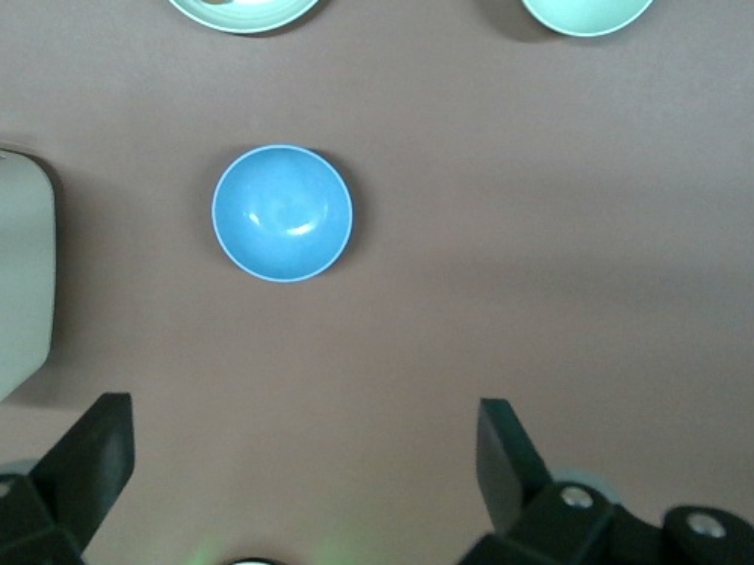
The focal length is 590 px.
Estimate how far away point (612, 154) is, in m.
0.589
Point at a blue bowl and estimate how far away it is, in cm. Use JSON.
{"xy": [283, 201], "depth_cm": 60.1}
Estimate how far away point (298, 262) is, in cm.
58.8
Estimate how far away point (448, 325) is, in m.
0.631
